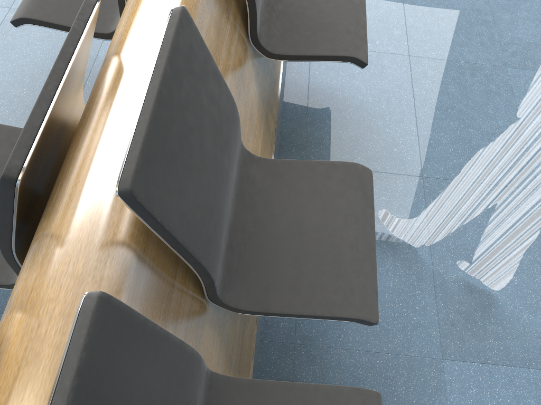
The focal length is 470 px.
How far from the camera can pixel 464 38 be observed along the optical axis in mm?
2434

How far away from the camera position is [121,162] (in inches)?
35.9

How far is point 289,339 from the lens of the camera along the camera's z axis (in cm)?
154

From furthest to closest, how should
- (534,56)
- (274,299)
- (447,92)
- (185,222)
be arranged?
(534,56)
(447,92)
(274,299)
(185,222)

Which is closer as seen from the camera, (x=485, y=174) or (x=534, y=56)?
(x=485, y=174)

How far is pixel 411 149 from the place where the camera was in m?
2.01

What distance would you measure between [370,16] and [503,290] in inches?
61.0

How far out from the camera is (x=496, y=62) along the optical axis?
92.6 inches

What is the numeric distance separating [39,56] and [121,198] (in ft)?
5.61

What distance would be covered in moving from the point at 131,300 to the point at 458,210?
108 cm

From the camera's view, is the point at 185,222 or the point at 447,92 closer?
the point at 185,222

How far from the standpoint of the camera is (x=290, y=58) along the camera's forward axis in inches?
67.3

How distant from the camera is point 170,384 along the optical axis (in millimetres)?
806

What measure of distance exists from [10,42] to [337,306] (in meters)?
1.95

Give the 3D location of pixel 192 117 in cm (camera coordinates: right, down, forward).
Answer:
(-16, -18, 99)

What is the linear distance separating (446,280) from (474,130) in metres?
0.78

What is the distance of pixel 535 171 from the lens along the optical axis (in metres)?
1.23

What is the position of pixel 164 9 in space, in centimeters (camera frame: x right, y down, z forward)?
(-26, -48, 116)

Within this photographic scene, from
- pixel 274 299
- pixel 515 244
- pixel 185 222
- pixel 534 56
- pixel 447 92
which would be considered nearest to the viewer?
pixel 185 222

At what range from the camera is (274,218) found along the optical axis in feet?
4.37

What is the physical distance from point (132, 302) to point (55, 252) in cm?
16

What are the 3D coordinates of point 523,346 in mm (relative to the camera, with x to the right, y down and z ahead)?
(858, 490, 1590)

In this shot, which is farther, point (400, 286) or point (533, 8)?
point (533, 8)
